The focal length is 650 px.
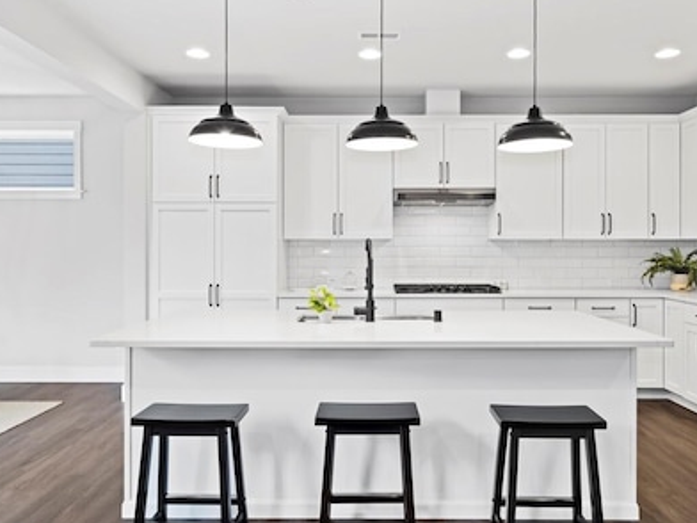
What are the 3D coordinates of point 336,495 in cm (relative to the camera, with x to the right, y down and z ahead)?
(-5, 103, 285)

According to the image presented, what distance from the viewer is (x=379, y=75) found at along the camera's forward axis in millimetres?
5240

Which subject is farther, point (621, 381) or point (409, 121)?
point (409, 121)

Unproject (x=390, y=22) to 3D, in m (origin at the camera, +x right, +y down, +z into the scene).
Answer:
(0.26, -1.49, 4.05)

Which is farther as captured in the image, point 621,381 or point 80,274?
point 80,274

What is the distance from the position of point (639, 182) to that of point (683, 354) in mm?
1535

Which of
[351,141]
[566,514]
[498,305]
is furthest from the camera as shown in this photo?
[498,305]

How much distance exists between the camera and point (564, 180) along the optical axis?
5575 mm

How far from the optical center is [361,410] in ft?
8.81

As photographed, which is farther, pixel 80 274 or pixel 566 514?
pixel 80 274

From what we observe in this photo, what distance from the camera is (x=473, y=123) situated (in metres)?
5.58

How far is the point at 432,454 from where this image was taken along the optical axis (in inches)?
119

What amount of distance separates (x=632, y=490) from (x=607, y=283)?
322cm

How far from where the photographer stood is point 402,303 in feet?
17.3

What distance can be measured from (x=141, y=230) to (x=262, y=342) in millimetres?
3089

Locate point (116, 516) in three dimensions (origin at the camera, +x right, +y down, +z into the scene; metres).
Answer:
(-1.10, 1.21, 3.10)

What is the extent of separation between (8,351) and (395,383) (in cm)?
470

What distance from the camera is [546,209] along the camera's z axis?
5604 millimetres

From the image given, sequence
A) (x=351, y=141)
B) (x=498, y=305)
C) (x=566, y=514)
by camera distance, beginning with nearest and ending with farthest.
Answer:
(x=566, y=514) → (x=351, y=141) → (x=498, y=305)

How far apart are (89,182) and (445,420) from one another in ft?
14.8

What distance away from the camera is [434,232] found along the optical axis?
19.6 feet

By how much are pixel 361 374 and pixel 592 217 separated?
340 cm

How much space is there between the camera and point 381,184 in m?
5.62
